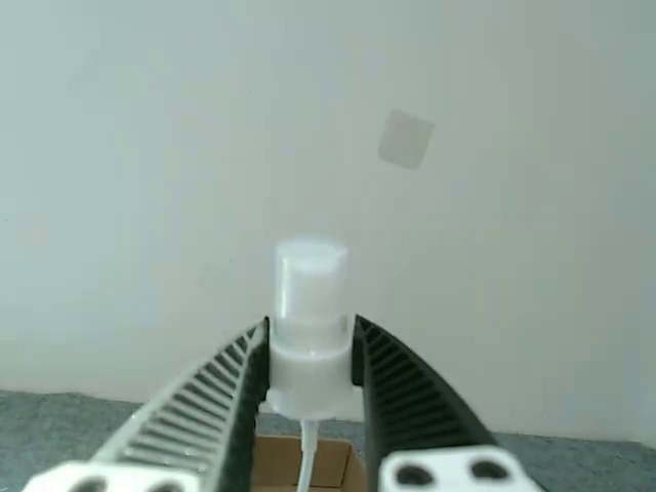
The range from the camera to the spot at <574, 53> is 0.540 m.
The range from the camera to the spot at <454, 421> is 0.088 m.
The depth of the spot at <355, 350> is 0.127 m.
Of the pair the spot at <133, 460> and the spot at <632, 79>, the one farther out is the spot at <632, 79>.
